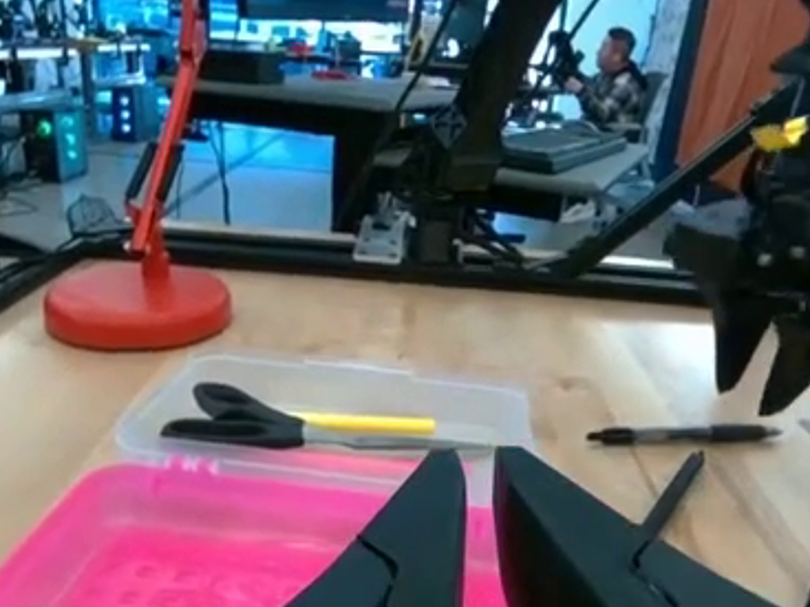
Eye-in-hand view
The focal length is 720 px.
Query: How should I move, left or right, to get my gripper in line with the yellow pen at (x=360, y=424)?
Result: left
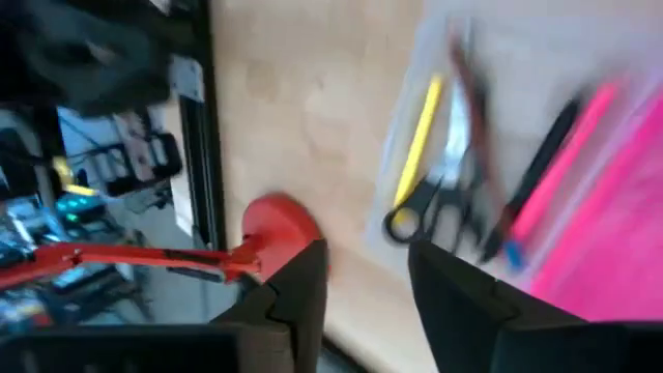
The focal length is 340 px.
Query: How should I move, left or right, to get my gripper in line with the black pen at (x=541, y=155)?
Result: right
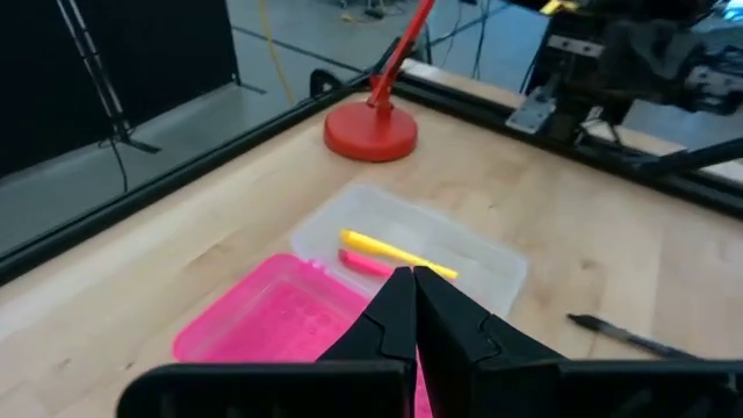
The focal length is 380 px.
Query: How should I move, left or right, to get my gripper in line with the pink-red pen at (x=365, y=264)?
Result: left
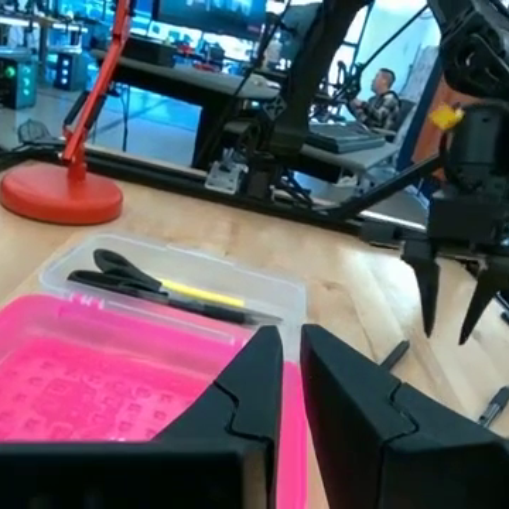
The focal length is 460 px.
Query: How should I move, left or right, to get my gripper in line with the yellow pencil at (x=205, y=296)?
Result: left
